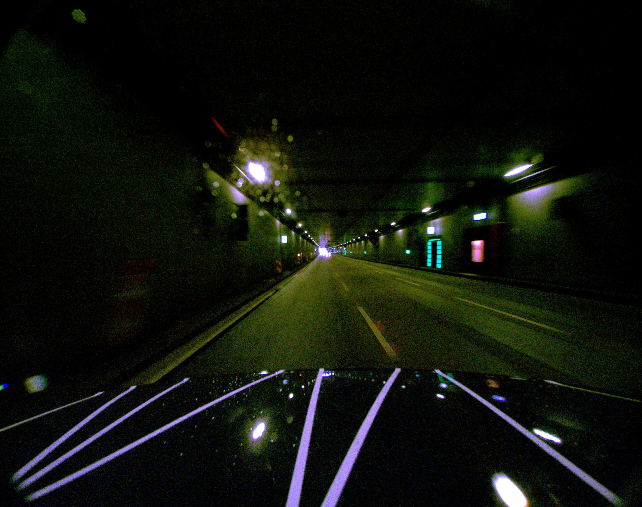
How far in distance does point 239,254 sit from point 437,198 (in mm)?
12866

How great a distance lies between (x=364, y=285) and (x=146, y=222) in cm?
901

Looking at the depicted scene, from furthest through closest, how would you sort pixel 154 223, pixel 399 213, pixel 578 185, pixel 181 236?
pixel 399 213 → pixel 578 185 → pixel 181 236 → pixel 154 223

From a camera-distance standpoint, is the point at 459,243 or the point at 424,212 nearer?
the point at 459,243

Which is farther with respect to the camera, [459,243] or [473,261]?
[459,243]

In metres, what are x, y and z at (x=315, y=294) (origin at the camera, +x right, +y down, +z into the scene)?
(-0.29, 1.60, 9.42)

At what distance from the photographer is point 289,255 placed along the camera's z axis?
22653 millimetres

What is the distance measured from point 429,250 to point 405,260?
19.6 ft

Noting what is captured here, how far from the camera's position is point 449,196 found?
14.5m

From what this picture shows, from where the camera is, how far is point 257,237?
475 inches

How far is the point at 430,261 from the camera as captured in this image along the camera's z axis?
19099mm

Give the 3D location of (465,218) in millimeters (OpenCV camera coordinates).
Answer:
(9113, -2404, 14403)

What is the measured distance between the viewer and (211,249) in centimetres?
701

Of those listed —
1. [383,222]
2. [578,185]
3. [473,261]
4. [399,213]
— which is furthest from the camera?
[383,222]

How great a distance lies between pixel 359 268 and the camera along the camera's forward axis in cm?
2168

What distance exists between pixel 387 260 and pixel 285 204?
20265 millimetres

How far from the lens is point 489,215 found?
1228 cm

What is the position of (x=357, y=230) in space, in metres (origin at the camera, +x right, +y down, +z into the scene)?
(5.70, -4.20, 36.51)

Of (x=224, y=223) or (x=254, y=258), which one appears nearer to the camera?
(x=224, y=223)

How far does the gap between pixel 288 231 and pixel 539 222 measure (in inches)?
701

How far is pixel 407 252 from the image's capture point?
24609 mm

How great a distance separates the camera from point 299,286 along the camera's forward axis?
11712 mm

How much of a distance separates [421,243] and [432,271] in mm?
5234
